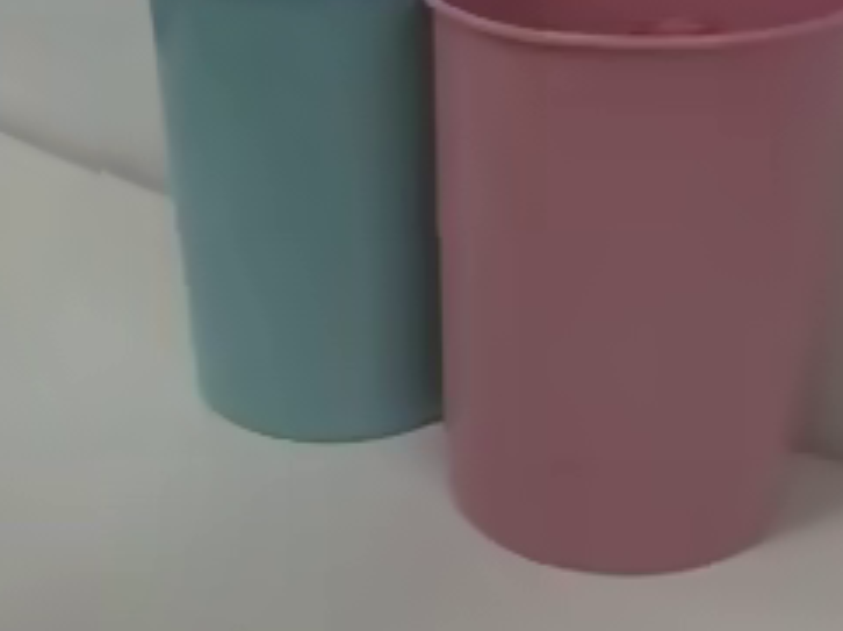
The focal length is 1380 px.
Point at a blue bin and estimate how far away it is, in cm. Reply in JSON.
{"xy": [294, 85], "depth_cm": 56.7}
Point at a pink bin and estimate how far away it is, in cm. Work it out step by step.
Location: (635, 217)
Edge pixels: (444, 251), (830, 251)
Size in the image = 830 - 444 = 386 px
Physical size: about 14.5 cm
Distance = focal length * physical size / size in the image = 1380 * 14.5 / 386 = 51.8 cm
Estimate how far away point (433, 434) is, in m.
0.66
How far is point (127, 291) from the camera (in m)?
0.82
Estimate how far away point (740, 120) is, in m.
0.46
